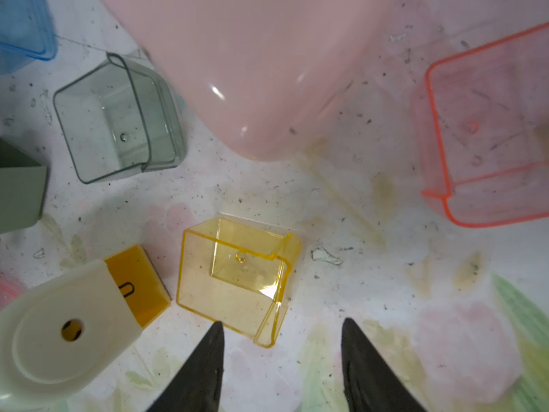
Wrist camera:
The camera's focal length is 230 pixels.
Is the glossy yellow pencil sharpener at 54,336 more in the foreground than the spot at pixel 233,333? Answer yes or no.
Yes

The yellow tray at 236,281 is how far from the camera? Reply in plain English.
The distance between the lens and the yellow tray at 236,281 is 155 mm.

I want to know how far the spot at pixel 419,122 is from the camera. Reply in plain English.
In this image, the depth of the spot at pixel 419,122 is roughly 112 mm.

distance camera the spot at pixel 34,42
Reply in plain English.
From the viewpoint of this photo, the spot at pixel 34,42 is 147 mm away.

